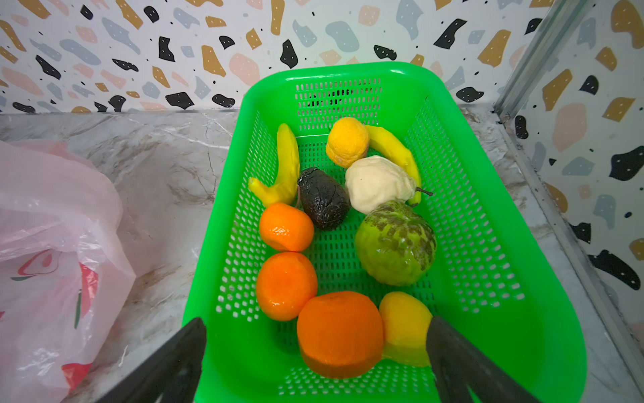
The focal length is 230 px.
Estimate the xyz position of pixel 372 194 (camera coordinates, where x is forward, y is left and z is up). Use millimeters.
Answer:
(251, -62, 5)

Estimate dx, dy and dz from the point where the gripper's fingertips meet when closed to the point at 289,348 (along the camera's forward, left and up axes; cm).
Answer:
(12.9, 2.6, -8.8)

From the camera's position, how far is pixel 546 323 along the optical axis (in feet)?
0.479

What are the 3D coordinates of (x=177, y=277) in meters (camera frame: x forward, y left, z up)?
(0.279, 0.173, -0.091)

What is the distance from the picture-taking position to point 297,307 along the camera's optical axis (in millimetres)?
209

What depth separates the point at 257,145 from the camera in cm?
29.0

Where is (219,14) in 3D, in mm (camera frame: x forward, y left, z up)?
(368, 160, 283)

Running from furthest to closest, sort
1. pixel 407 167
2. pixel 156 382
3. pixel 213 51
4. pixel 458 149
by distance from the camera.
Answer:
pixel 213 51
pixel 407 167
pixel 458 149
pixel 156 382

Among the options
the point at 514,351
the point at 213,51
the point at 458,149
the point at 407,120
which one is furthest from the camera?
the point at 213,51

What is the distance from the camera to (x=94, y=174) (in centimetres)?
23.6

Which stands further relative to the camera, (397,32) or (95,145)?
(95,145)

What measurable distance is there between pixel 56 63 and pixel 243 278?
0.603 m

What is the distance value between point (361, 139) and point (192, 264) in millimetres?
268

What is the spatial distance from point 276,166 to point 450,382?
1.000ft

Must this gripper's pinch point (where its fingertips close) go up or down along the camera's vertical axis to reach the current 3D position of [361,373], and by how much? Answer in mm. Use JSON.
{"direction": "down", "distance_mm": 71}

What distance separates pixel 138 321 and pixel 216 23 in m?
0.427

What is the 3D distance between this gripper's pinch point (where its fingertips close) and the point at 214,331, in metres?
0.107

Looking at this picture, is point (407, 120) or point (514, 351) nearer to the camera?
point (514, 351)

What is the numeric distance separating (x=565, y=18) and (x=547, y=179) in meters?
0.213

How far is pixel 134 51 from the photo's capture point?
0.422 m

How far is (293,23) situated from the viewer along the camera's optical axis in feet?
1.211

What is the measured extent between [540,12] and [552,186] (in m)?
0.243

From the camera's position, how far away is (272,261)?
0.738 feet

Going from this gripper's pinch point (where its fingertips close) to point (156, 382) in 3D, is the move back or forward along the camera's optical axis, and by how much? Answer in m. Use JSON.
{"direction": "back", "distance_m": 0.029}

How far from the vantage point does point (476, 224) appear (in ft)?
0.688

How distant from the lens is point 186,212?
332 millimetres

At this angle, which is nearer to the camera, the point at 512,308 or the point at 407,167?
the point at 512,308
